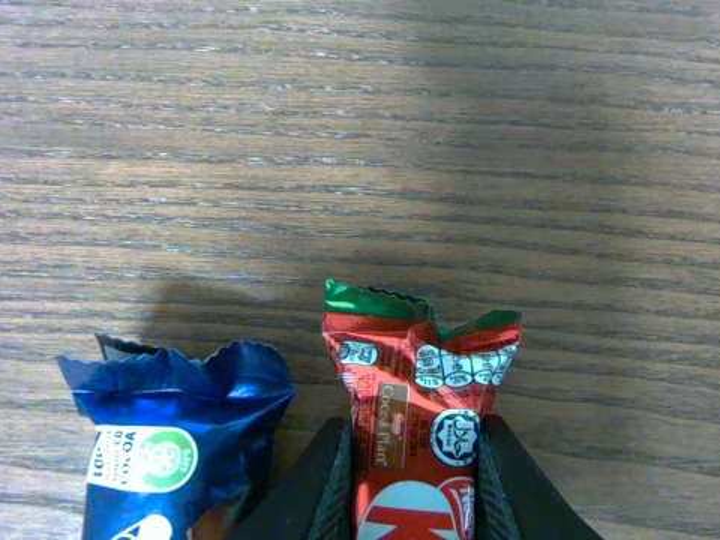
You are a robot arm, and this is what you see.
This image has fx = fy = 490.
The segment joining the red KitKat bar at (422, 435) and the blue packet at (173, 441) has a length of 1.7 in.
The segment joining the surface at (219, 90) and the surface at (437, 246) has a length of 2.5 in.
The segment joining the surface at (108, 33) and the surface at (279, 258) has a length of 2.7 in.
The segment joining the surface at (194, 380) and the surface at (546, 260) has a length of 3.0 in.
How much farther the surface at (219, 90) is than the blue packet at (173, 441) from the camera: 1.2 in.
